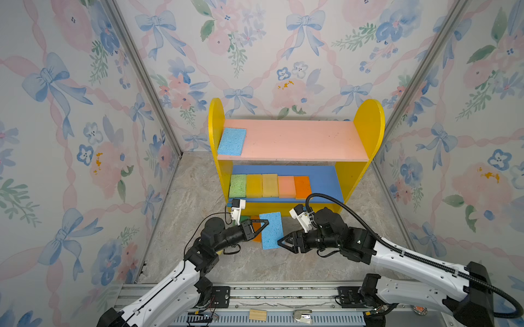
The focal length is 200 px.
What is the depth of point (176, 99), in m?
0.992
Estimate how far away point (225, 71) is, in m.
0.904
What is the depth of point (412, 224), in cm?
95.8
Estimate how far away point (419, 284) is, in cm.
55.2
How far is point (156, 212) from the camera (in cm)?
102.8
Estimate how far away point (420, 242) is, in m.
0.903
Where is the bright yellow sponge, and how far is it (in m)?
(254, 188), 0.873 m
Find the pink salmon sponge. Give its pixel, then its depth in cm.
(286, 190), 85.9 cm
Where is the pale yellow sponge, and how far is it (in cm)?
(270, 181), 89.2 cm
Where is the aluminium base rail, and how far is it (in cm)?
(325, 304), 74.4 cm
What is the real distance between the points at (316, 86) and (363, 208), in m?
0.626
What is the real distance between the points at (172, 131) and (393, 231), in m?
1.226
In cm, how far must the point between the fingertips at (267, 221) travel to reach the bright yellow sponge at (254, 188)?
19.1
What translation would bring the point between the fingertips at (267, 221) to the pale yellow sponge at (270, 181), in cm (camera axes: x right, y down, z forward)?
1.5, -13.6, 16.9
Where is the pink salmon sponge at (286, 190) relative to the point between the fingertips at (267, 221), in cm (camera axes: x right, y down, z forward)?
8.5, -10.2, 13.5
